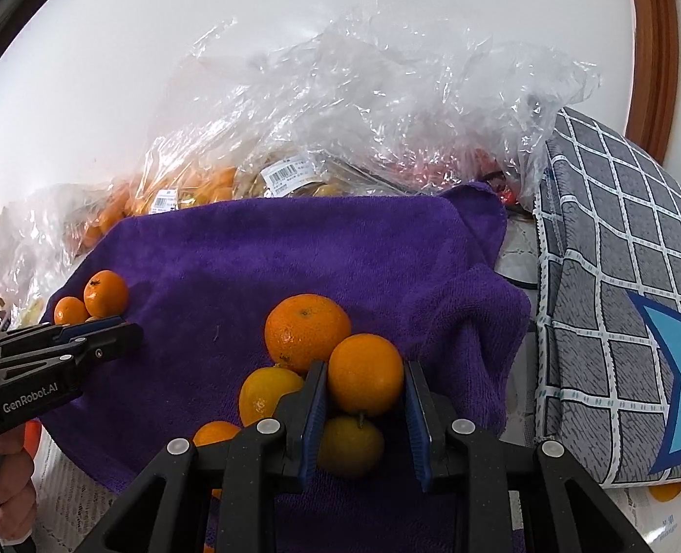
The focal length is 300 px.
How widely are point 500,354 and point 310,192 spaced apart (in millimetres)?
200

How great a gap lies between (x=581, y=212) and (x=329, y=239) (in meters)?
0.17

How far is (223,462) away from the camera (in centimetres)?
6.5

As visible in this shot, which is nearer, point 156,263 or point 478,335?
point 478,335

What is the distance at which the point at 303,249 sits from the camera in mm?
217

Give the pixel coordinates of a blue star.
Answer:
[651,306]

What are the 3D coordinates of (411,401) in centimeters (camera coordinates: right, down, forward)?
(2.2, 4.0, 8.9)

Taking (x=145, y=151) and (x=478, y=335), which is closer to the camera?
(x=478, y=335)

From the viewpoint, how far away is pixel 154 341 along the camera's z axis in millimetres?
175

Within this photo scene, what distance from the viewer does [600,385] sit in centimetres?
9.3

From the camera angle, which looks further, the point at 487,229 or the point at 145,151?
the point at 145,151

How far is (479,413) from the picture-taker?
8.9cm

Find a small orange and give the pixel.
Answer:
(366, 374)

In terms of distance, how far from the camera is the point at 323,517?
0.09 metres

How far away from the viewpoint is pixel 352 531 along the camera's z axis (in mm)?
86

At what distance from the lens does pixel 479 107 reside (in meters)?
0.17

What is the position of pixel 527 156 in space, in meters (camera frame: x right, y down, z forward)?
(0.130, -0.088, 0.172)

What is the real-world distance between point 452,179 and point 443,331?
0.14 metres

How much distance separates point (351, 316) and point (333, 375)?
0.06 meters
